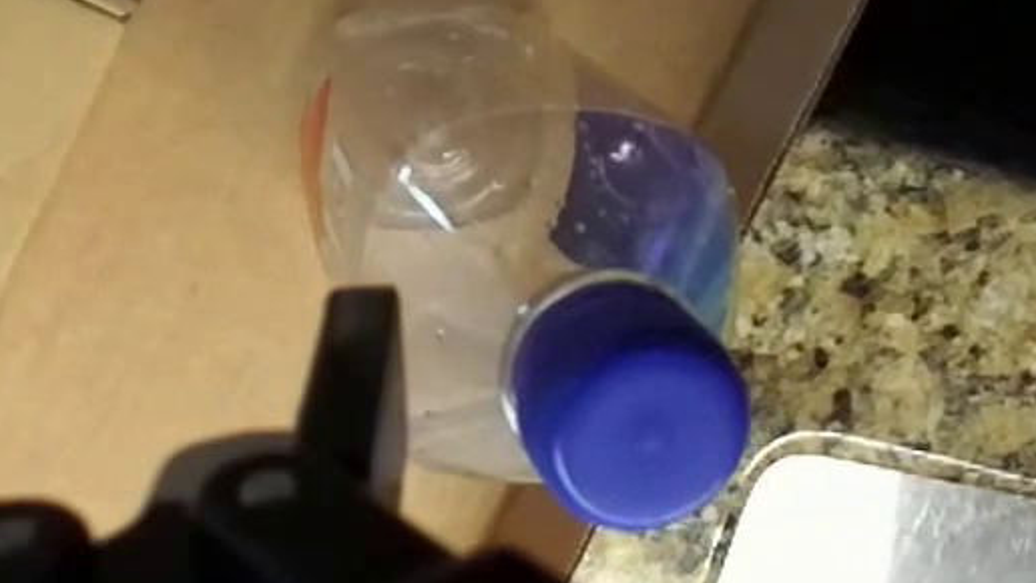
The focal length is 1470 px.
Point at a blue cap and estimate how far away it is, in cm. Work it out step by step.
Location: (629, 395)
Opposite edges: (562, 294), (692, 512)
Size in the image = √((692 − 562)² + (512 − 294)²) = 254 px
True size ≈ 3.4 cm
Distance = focal length × true size ÷ size in the image = 1470 × 3.4 ÷ 254 = 19.7 cm
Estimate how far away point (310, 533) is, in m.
0.110
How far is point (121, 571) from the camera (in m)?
0.113
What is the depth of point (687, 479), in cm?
19.6
